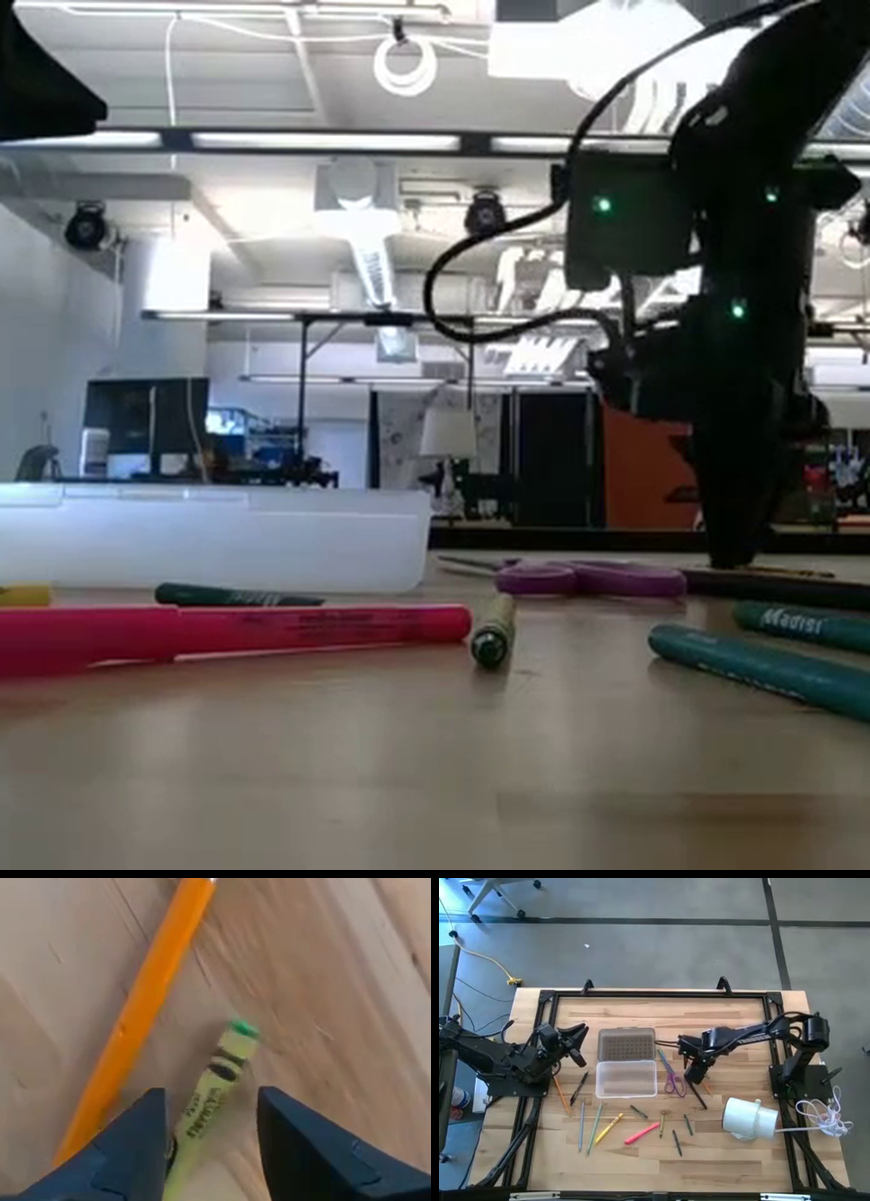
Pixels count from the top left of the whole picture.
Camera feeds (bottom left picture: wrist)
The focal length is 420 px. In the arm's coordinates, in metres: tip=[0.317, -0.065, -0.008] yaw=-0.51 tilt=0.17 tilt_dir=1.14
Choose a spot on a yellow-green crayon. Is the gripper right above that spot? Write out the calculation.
Yellow-green crayon: at (212, 1098)
Where the gripper would land: (210, 1101)
Offset right in the picture: about 0.001 m
Offset up in the picture: about 0.000 m
Picture right, in the arm's axes = (cos(yaw), sin(yaw)) = (cos(-0.51), sin(-0.51)) = (0.873, -0.488)
Picture up, in the arm's axes = (-sin(yaw), cos(yaw)) = (0.488, 0.873)
Move = offset right * picture right + offset up * picture up = 0.001 * (0.873, -0.488) + 0.000 * (0.488, 0.873) = (0.001, 0.000) m
Goal = tip + move = (0.317, -0.065) + (0.001, 0.000) = (0.318, -0.065) m
Distance to move = sqrt(0.001^2 + 0.000^2) = 0.001 m
Lined up (within 0.02 m)? 0.001 < 0.02, so yes
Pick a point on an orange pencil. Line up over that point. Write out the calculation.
Orange pencil: at (152, 991)
Where the gripper would land: (210, 1101)
Offset right in the picture: about -0.014 m
Offset up in the picture: about 0.030 m
Picture right, in the arm's axes = (cos(yaw), sin(yaw)) = (cos(-0.51), sin(-0.51)) = (0.873, -0.488)
Picture up, in the arm's axes = (-sin(yaw), cos(yaw)) = (0.488, 0.873)
Move = offset right * picture right + offset up * picture up = -0.014 * (0.873, -0.488) + 0.030 * (0.488, 0.873) = (0.002, 0.033) m
Goal = tip + move = (0.317, -0.065) + (0.002, 0.033) = (0.319, -0.032) m
Distance to move = sqrt(0.002^2 + 0.033^2) = 0.033 m
Lined up before moving (within 0.02 m)? 0.033 >= 0.02, so no
